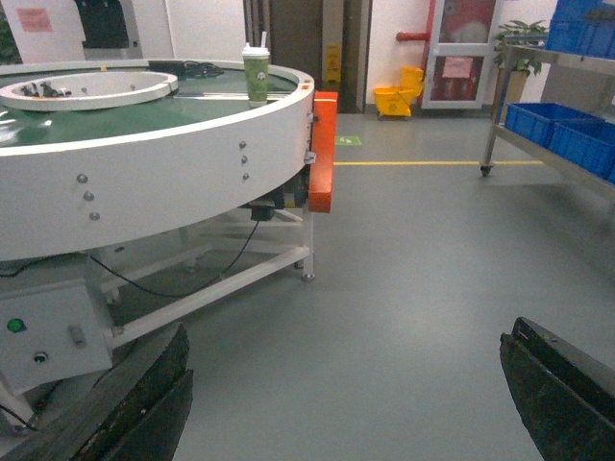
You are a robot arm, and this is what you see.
Question: What's the length of the vector from point x=26, y=265 to point x=108, y=392? [centimetres] Answer in JSON.
Answer: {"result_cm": 121.4}

Question: What's the length of the vector from point x=162, y=102 to point x=307, y=267? [centimetres] Answer in JSON.
Answer: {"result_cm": 88.9}

Question: What's the length of the vector from point x=26, y=270 to point x=85, y=202? [centimetres] Answer in JSON.
Answer: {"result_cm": 36.2}

Question: How far back from the lens is point x=85, y=202? [centimetres] Answer in JSON.
Answer: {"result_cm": 84.0}

Question: At what distance from the camera does point x=26, y=270 appear? [centimetres] Answer in JSON.
Answer: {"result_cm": 102.4}

Question: Out of point x=26, y=265 and point x=307, y=267, which one is the farther away? Answer in JSON.
Answer: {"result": "point x=307, y=267"}

